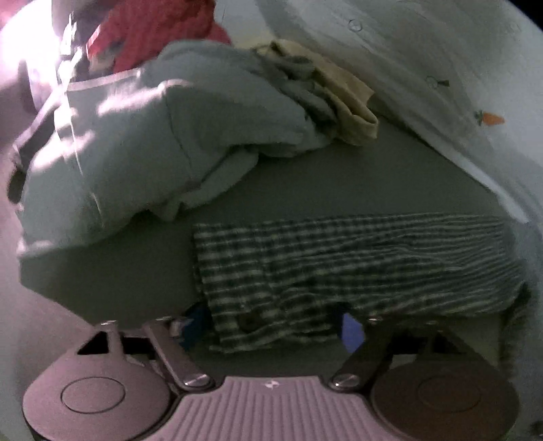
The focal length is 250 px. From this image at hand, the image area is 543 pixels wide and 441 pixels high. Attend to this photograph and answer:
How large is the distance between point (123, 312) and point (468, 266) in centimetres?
34.0

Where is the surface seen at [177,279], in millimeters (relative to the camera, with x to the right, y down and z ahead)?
(-62, 23, 155)

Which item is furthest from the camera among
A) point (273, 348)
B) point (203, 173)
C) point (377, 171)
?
point (377, 171)

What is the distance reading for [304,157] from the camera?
0.268 metres

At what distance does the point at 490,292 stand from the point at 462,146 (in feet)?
1.192

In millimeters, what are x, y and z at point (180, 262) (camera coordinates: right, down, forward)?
(-63, 13, 163)

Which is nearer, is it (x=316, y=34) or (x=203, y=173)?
(x=203, y=173)

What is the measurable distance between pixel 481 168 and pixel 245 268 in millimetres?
580

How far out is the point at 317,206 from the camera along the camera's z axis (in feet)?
0.739

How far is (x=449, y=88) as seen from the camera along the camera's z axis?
347mm

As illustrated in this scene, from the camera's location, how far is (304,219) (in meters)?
0.207

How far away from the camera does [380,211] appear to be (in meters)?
0.247

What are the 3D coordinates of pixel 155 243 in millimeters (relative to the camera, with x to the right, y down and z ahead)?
(-83, 0, 166)

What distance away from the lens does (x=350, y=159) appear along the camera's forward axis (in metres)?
0.295

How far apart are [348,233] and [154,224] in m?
0.157

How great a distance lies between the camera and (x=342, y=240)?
20.6 centimetres

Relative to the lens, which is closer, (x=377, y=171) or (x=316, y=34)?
(x=377, y=171)

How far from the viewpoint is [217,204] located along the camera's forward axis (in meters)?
0.200

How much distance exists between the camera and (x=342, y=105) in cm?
27.4

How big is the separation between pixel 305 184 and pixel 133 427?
23.2 cm

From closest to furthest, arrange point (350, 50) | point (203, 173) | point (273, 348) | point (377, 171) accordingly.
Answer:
1. point (273, 348)
2. point (203, 173)
3. point (377, 171)
4. point (350, 50)

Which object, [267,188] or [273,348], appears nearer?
[273,348]

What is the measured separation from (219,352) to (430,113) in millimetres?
564
